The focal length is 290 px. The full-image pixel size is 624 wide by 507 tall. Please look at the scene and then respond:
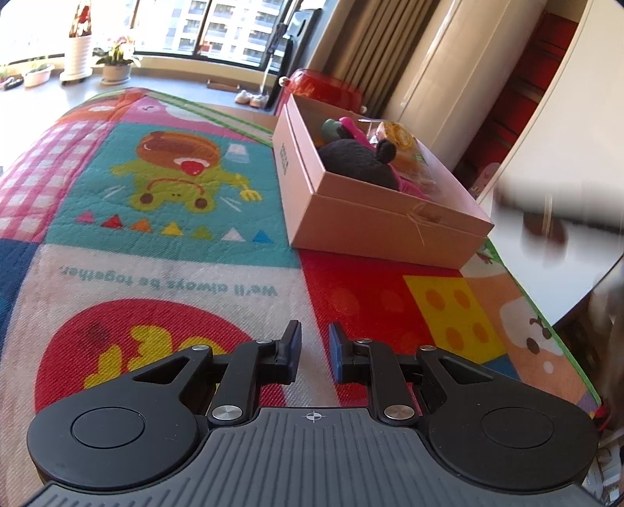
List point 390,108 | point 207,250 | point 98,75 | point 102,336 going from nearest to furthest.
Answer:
1. point 102,336
2. point 207,250
3. point 390,108
4. point 98,75

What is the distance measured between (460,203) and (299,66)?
119.2 cm

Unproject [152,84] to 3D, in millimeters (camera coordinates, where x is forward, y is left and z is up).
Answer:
(1756, 1259, 1359)

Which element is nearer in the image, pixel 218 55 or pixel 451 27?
pixel 451 27

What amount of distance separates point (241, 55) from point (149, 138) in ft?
8.58

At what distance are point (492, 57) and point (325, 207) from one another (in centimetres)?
91.5

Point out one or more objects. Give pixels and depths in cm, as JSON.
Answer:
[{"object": "black plush toy", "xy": [359, 164], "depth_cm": 22.2}, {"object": "wrapped bun", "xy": [398, 137], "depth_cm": 30.2}, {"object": "colourful play mat", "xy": [156, 234], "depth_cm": 18.0}, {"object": "red container", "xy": [324, 84], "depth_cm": 78.3}, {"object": "pink cardboard box", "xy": [382, 222], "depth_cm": 21.6}]

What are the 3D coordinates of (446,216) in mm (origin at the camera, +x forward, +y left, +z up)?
(228, -114, 34)

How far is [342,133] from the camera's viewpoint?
257mm

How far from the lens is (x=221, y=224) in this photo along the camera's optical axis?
0.693 feet

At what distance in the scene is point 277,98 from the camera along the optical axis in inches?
53.59

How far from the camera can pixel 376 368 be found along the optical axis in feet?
0.27

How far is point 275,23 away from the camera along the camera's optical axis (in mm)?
1961

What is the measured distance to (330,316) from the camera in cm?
18.9

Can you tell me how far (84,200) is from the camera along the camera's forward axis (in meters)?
0.17

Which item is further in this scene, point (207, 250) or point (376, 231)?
point (376, 231)

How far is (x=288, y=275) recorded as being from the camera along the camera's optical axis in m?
0.20

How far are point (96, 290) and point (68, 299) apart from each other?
0.02 metres
